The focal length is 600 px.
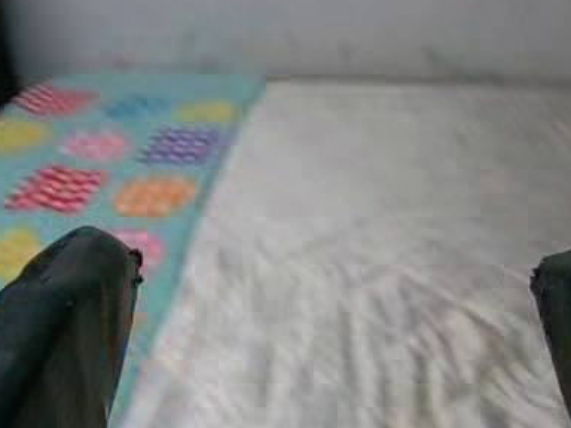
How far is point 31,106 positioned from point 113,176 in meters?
0.385

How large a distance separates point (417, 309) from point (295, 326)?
0.141 m

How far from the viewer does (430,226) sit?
84.3cm

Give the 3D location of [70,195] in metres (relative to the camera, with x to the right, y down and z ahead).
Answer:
(-0.332, -0.028, 0.939)

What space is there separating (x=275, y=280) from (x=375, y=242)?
0.153m

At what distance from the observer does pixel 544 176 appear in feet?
3.181

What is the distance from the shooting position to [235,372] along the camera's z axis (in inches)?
23.92

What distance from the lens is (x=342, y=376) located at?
1.958 feet

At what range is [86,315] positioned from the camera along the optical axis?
3.01 inches

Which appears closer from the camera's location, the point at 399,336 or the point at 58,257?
the point at 58,257

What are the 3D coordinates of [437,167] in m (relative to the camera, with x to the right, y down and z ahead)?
(0.253, -0.077, 1.009)

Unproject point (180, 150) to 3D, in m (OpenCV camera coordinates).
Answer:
(-0.185, -0.110, 1.071)

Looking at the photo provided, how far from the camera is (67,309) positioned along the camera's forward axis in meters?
0.072

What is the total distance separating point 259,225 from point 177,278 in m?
0.158

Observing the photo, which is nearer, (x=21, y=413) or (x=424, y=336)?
(x=21, y=413)

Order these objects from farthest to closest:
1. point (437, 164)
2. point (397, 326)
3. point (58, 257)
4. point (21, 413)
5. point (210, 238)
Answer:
1. point (437, 164)
2. point (210, 238)
3. point (397, 326)
4. point (58, 257)
5. point (21, 413)

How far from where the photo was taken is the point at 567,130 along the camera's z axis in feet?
3.734

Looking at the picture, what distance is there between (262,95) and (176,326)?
0.761 metres

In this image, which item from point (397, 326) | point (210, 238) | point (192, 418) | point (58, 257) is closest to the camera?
point (58, 257)

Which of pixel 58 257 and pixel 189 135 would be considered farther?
pixel 189 135

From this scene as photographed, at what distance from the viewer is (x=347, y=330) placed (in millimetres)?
657

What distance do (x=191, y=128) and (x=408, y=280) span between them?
0.586 m

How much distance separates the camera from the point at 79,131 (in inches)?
44.97
